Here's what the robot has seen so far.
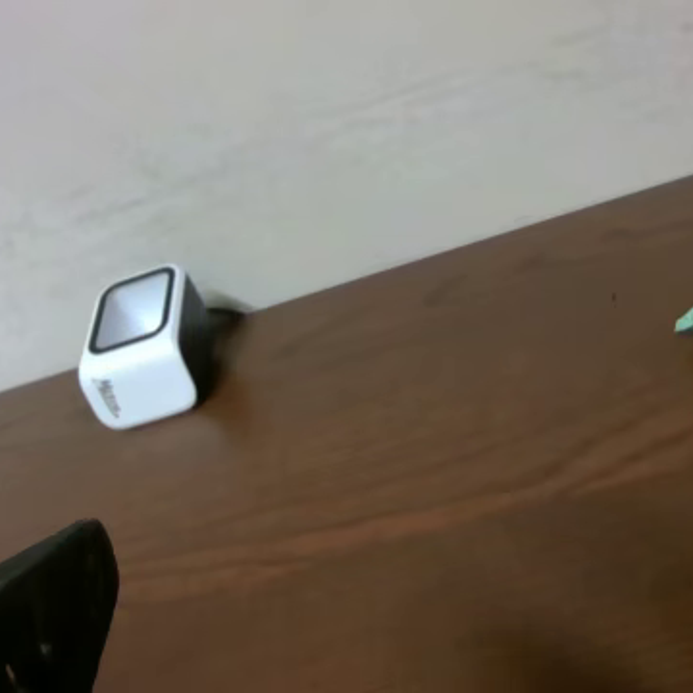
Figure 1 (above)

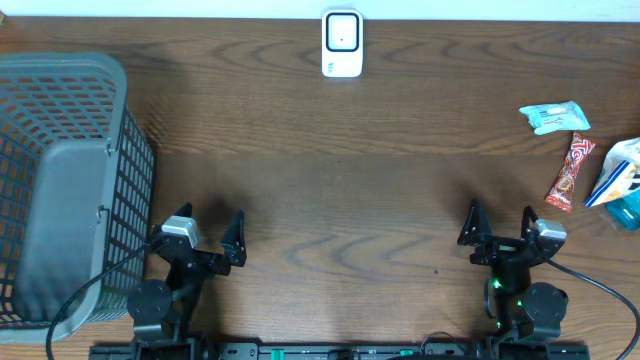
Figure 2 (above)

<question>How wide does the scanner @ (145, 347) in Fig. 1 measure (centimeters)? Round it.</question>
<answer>11 centimetres.</answer>
